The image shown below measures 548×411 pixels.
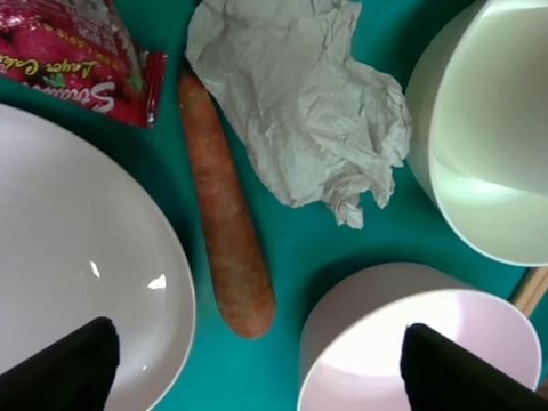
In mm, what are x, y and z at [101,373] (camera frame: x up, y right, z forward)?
(-39, -40, 84)

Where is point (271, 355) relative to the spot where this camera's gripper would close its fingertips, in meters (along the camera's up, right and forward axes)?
(-0.052, 0.002, 0.118)

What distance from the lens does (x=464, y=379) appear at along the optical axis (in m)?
0.07

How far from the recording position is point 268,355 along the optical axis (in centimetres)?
21.2

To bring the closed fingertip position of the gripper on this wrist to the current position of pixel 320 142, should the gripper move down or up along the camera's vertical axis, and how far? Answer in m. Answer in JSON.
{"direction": "up", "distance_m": 0.057}

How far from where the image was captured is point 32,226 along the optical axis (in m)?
0.16

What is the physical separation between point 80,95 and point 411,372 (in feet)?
0.49

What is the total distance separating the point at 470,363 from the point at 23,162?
0.17 m

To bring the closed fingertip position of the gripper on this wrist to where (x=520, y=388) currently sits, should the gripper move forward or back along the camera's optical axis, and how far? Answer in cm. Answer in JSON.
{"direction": "back", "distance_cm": 3.2}

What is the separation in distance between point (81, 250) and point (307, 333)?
11.8 cm

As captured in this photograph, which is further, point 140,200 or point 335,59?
point 140,200

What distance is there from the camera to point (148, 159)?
16.5 cm

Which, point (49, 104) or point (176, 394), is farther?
point (176, 394)

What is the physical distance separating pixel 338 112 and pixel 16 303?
0.17 metres

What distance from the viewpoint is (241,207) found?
0.16m

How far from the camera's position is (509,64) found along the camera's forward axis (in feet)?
0.41

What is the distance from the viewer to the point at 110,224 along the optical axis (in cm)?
16.6

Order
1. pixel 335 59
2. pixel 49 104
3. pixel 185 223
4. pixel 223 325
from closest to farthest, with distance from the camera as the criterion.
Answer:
pixel 335 59 < pixel 49 104 < pixel 185 223 < pixel 223 325

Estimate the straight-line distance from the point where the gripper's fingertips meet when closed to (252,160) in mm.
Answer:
77

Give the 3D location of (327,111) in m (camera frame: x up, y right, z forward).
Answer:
(0.033, 0.019, 0.132)

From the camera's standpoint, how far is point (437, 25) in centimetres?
16.3

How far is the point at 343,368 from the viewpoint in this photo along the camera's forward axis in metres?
0.22

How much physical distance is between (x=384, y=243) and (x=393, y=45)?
9.7 centimetres

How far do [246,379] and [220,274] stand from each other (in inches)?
3.47

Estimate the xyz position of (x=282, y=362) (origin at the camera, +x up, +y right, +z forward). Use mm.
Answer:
(-91, 5, 216)

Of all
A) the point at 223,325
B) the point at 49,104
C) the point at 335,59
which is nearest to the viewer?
the point at 335,59

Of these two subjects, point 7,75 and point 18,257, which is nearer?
point 7,75
